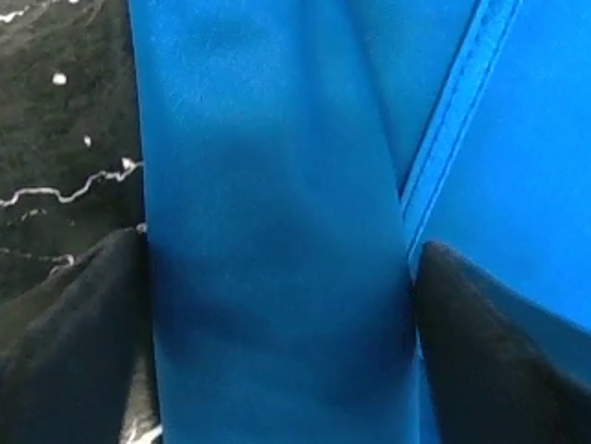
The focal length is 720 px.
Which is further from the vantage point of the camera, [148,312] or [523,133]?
[523,133]

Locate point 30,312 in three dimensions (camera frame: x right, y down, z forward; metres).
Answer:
(-0.037, 0.013, 0.102)

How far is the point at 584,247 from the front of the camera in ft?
0.633

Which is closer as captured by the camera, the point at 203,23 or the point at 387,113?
the point at 203,23

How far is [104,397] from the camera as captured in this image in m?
0.122

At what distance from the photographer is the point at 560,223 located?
189 mm

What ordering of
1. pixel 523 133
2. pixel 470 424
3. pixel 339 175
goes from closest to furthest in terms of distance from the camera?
pixel 470 424, pixel 339 175, pixel 523 133

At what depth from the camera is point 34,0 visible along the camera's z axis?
0.452 ft

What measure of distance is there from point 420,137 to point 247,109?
41mm

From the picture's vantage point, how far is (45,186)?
0.146 meters

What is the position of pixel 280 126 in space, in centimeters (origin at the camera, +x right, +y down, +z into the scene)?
(-0.3, -1.8, 13.0)

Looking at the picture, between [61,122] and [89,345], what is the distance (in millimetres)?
53

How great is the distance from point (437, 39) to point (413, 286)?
0.168 feet

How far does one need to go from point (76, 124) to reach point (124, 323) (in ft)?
0.138

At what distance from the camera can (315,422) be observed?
143 mm

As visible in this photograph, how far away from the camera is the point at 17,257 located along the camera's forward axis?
0.482 feet

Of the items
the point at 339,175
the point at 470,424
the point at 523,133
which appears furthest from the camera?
the point at 523,133

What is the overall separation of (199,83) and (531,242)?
102mm

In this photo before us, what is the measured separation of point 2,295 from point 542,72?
0.135 m

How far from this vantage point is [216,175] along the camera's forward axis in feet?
0.427

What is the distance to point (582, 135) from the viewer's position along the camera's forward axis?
186 mm

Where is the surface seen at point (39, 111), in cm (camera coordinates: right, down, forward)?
(-5.2, -2.2, 14.2)
